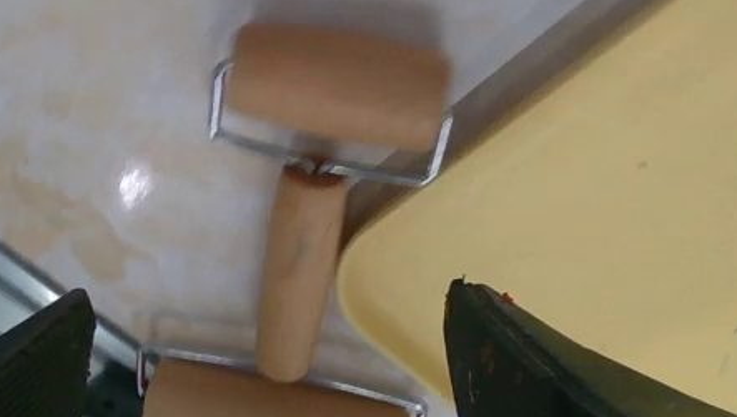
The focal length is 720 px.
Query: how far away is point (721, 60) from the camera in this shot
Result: About 8.3 inches.
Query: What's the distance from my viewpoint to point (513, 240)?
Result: About 9.7 inches.
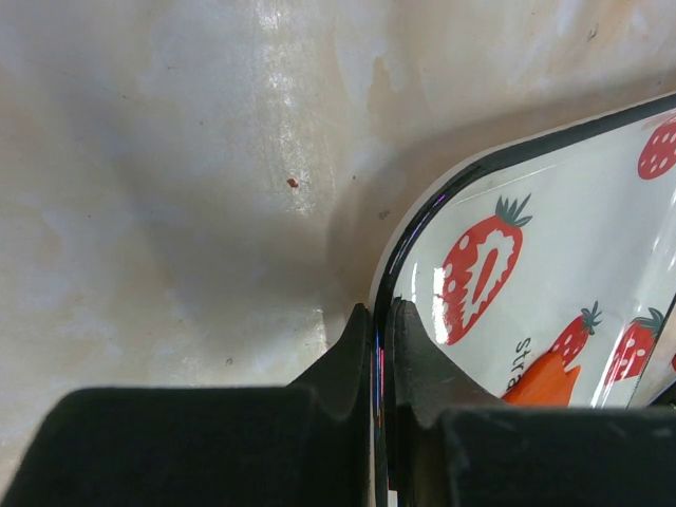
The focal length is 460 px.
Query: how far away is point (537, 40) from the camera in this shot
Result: About 5.5 inches.
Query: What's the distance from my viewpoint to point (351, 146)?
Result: About 4.9 inches.
